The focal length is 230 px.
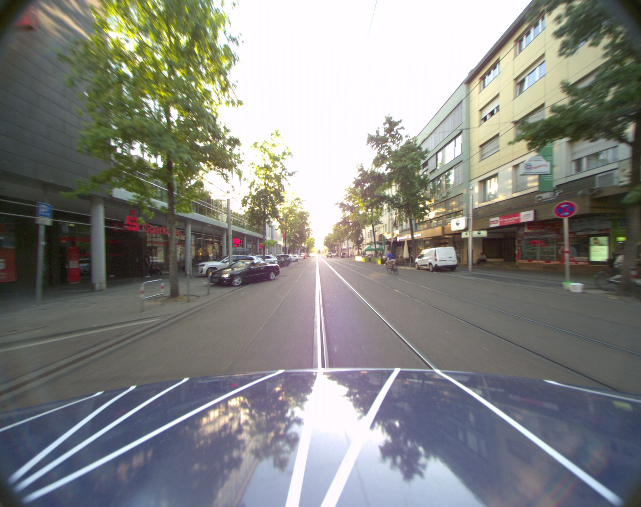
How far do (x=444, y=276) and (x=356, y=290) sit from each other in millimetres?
8075

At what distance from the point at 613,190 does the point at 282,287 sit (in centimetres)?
1418

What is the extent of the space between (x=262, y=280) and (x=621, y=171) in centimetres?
1614

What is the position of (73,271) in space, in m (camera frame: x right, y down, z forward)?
(-13.30, 0.81, 12.04)

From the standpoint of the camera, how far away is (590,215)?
31.2 feet

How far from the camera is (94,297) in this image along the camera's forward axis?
29.4 ft

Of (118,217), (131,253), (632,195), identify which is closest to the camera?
(632,195)

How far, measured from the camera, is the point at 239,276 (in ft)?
39.0

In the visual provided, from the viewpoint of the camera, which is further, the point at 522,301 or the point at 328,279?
the point at 328,279

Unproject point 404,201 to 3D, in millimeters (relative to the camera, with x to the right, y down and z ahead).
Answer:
(7628, -4949, 20640)

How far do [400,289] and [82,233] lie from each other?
715 inches

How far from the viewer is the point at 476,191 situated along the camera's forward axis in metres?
19.7

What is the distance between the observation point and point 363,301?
7865 mm

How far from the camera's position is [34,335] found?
4.94m

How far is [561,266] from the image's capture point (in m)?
13.0

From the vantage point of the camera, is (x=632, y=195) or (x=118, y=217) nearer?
(x=632, y=195)

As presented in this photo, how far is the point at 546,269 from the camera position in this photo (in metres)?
13.8

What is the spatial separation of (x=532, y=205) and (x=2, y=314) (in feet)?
81.1

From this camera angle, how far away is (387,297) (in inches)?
325

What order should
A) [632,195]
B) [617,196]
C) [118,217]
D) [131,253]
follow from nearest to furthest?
[632,195], [617,196], [118,217], [131,253]

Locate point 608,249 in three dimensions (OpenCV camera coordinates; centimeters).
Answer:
(1383, -32, 1087)

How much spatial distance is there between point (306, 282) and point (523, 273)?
13.3 metres
